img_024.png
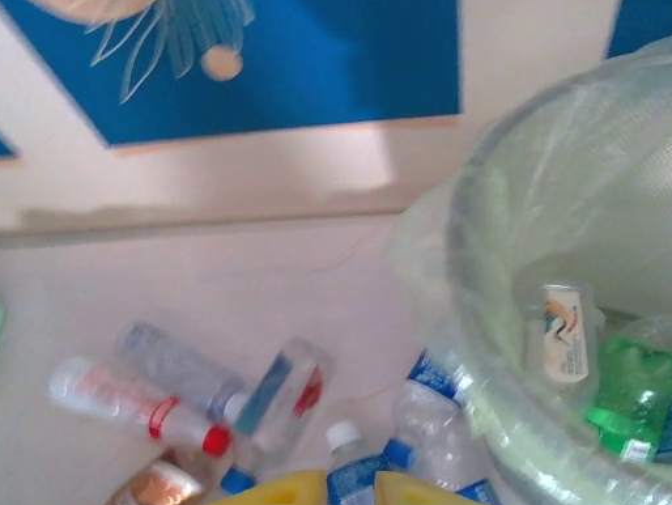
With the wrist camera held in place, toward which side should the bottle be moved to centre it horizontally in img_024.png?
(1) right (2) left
1
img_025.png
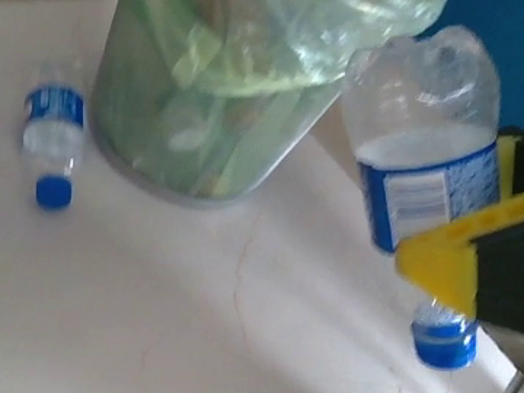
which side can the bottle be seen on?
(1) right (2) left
2
